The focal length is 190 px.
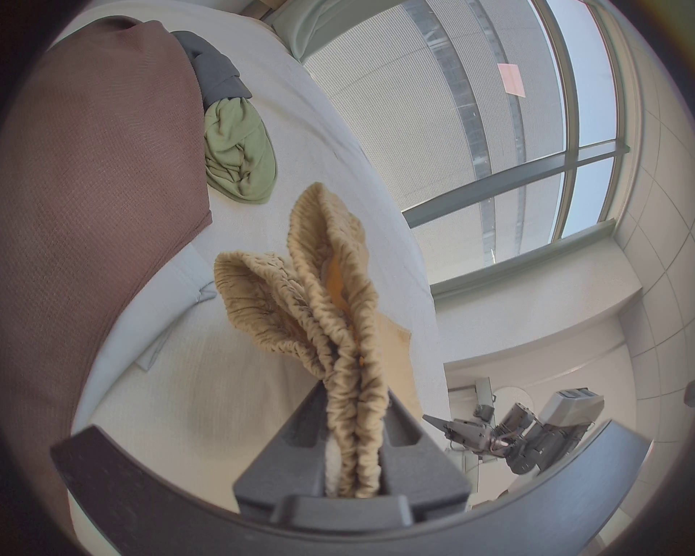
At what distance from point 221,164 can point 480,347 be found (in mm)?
2243

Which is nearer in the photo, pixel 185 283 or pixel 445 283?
pixel 185 283

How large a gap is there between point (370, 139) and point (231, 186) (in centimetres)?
121.5

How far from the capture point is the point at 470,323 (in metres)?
1.760

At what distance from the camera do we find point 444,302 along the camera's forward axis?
6.575ft

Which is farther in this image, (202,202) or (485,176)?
(485,176)

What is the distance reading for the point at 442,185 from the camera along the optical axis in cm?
126.9

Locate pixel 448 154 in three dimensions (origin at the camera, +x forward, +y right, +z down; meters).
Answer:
(1.061, 0.707, -0.863)

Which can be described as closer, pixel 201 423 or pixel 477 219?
pixel 201 423

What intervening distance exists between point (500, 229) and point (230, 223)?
6.746 ft

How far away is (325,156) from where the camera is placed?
397mm

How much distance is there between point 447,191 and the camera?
130.8 cm

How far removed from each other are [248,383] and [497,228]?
2048mm

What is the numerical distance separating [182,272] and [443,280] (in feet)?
7.444

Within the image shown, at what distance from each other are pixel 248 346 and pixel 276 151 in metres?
0.273

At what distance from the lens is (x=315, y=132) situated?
0.393 meters

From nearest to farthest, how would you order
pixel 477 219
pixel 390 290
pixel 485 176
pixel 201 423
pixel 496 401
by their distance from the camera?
pixel 201 423, pixel 390 290, pixel 485 176, pixel 477 219, pixel 496 401

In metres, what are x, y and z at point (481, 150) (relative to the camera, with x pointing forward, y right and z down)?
(0.990, 0.952, -0.908)

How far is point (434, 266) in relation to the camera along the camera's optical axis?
74.87 inches

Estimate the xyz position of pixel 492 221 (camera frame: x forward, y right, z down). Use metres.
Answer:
(1.376, 1.301, -0.513)

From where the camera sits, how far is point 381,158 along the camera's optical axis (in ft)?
3.735

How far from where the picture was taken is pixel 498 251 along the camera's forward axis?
1652 millimetres

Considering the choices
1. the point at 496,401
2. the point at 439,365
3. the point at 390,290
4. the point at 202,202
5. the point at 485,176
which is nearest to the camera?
the point at 202,202
